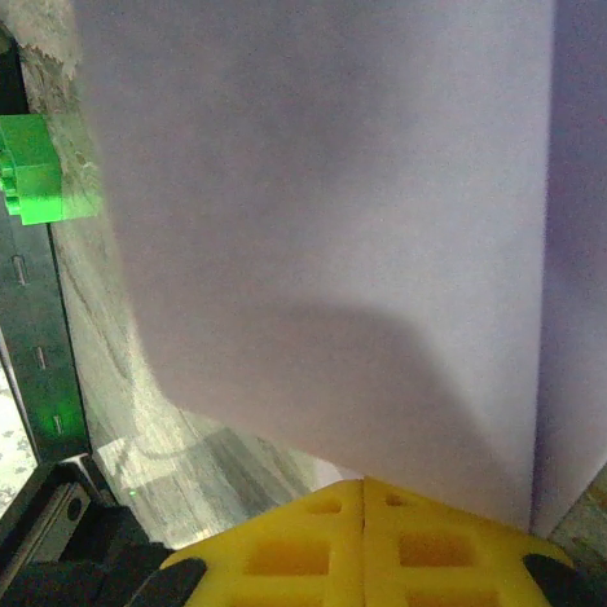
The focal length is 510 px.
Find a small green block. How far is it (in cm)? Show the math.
Location: (26, 161)
Endpoints: (15, 116), (40, 223)
Apparent size = √((40 - 15)² + (223 - 116)²) = 110 px
True size ≈ 5.5 cm
Depth = focal length × true size / apparent size = 510 × 5.5 / 110 = 25.5 cm
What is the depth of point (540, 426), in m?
0.063
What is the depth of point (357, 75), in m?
0.071
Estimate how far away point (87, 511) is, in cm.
14.8
